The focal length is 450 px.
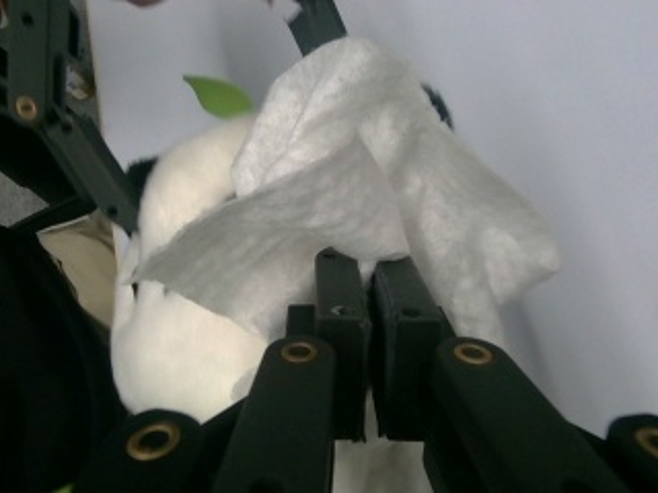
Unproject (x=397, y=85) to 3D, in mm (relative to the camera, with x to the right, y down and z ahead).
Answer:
(16, -38, 106)

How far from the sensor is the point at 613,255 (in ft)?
0.75

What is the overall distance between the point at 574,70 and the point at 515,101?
0.122ft

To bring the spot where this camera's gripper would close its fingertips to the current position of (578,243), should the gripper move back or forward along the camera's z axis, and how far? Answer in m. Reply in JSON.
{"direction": "forward", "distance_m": 0.120}

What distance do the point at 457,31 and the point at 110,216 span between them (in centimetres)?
23.2

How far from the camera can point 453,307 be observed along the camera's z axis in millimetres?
105

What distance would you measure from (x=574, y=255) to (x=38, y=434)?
358 millimetres

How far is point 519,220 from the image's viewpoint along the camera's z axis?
116mm

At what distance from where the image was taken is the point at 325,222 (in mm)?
98

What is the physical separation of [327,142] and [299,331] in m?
0.04

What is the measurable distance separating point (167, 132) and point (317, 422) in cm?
27.2

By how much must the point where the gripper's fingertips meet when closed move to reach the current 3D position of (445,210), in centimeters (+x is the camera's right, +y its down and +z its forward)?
(2.5, -1.8, 0.3)

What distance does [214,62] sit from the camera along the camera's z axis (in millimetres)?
295

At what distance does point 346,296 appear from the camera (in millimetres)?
84

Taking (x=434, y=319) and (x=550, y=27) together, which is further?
(x=550, y=27)

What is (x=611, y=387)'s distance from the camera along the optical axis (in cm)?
21.5

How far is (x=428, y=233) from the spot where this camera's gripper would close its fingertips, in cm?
2.3

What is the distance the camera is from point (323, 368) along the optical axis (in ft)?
0.22

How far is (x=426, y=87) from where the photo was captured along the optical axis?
26.7 cm

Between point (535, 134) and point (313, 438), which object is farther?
point (535, 134)

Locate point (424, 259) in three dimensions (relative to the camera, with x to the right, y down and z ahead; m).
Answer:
(0.024, 0.003, 0.112)

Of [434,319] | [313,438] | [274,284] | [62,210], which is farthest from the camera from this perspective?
[62,210]

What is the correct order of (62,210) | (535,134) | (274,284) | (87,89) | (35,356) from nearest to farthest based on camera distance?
1. (274,284)
2. (535,134)
3. (35,356)
4. (62,210)
5. (87,89)

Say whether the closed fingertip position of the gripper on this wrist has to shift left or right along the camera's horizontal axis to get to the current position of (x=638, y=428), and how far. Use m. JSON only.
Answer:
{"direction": "right", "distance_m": 0.034}

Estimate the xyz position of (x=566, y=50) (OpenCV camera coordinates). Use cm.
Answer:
(13.5, -11.2, 25.9)

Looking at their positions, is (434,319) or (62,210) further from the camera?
(62,210)
